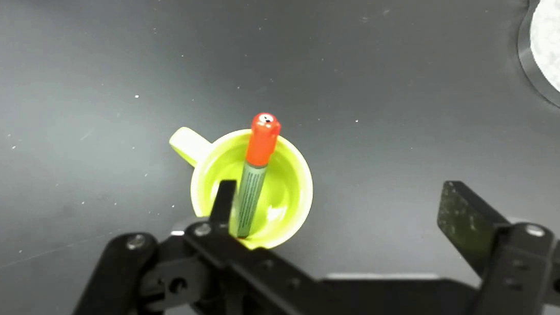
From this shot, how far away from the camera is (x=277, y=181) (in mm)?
328

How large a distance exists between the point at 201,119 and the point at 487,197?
0.980 ft

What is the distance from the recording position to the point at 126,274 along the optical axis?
94 millimetres

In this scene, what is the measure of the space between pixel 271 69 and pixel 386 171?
15.7cm

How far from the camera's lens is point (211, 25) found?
39.1 cm

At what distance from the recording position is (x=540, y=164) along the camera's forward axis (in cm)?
40.0

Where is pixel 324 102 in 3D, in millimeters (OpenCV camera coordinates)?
(46, -57, 388)

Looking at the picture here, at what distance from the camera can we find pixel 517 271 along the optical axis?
0.092 meters

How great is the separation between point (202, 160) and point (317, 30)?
216 mm

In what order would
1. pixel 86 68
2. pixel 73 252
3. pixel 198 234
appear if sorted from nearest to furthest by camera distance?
pixel 198 234, pixel 73 252, pixel 86 68

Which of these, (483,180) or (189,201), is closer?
(189,201)

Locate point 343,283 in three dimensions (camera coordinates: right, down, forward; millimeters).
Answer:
(16, 31, 94)

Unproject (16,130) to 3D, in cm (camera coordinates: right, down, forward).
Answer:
(-25.1, -2.6, 35.1)

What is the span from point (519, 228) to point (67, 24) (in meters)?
0.418

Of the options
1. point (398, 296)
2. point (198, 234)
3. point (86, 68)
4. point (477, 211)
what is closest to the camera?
point (398, 296)

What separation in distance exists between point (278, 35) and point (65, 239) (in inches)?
11.31

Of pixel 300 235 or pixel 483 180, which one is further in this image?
pixel 483 180

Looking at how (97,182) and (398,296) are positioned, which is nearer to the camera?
(398,296)

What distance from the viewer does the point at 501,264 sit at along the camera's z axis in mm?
94

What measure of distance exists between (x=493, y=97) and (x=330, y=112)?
0.180 meters

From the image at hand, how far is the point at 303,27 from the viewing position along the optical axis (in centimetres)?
40.2

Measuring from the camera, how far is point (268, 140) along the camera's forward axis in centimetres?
26.1

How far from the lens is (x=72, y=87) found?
0.364 meters
